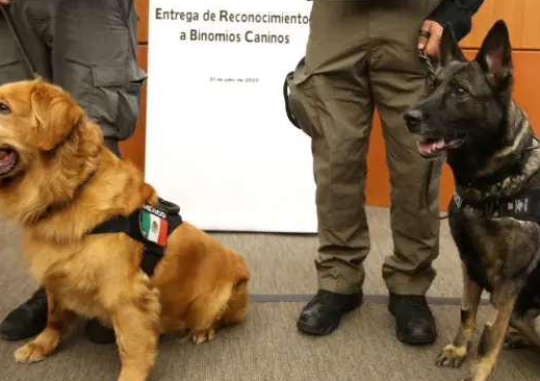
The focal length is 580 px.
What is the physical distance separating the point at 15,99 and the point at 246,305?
1120 mm

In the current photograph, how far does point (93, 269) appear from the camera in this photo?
1.67 metres

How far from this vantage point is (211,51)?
11.2 feet

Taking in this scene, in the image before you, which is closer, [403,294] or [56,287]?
[56,287]

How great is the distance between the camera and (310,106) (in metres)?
2.20

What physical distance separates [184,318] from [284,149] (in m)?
1.67

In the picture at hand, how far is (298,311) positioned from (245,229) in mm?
1204

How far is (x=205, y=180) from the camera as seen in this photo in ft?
11.6

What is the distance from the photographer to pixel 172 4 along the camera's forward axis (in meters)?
3.37

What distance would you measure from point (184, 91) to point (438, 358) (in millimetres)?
2157

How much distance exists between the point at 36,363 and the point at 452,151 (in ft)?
5.00

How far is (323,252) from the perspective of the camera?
2371 mm

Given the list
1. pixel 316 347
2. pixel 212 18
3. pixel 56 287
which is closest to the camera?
pixel 56 287

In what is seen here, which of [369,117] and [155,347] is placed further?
[369,117]

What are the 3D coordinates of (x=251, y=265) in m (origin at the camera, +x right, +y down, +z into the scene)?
(-0.10, 0.39, 3.03)

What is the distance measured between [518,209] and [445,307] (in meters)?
0.90

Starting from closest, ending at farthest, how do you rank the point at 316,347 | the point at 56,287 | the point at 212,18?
the point at 56,287 < the point at 316,347 < the point at 212,18

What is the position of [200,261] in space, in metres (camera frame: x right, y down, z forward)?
(-0.24, 0.25, 2.03)

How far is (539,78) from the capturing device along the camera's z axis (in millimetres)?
3732

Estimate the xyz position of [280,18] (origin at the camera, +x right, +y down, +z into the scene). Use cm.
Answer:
(6, -99, 339)

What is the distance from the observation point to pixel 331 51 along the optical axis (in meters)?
2.10

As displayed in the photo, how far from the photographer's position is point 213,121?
3.48m

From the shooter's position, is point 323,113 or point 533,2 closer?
point 323,113
